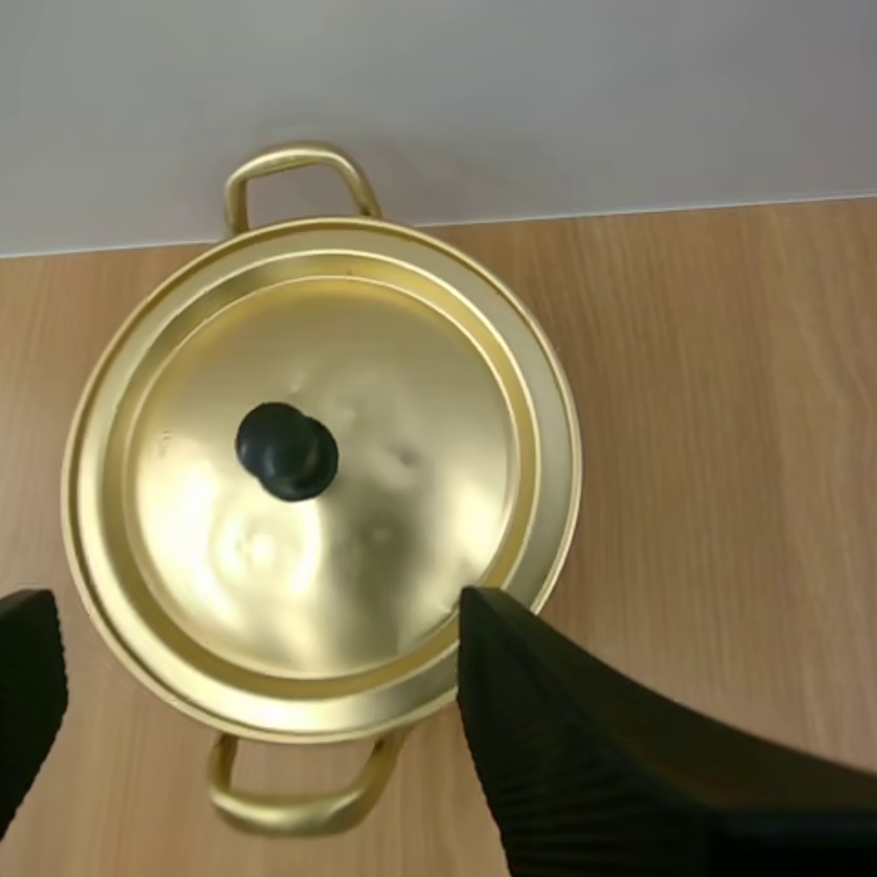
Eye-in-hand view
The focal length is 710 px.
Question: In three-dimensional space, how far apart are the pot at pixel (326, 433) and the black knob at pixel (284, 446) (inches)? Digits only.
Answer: 0.8

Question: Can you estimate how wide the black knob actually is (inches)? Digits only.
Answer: 1.3

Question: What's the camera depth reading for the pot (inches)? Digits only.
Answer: 8.6

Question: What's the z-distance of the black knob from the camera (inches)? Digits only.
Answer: 8.0

